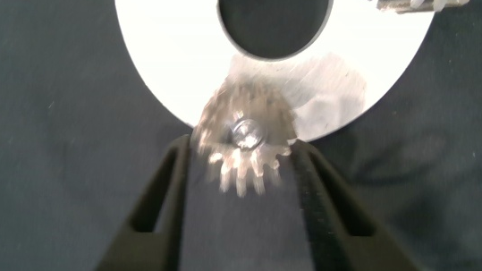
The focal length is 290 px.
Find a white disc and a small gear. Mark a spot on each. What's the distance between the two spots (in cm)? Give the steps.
White disc: at (336, 77), depth ≈ 14.3 cm
Small gear: at (245, 132), depth ≈ 12.3 cm
Difference across the image ≈ 5.6 cm
Depth difference = 14.3 − 12.3 = 2.0 cm
Total distance = √(difference across the image² + depth difference²) = √(5.6² + 2.0²) = 5.9 cm
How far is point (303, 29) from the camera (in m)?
0.137
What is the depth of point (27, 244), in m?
0.199
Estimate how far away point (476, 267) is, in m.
0.194
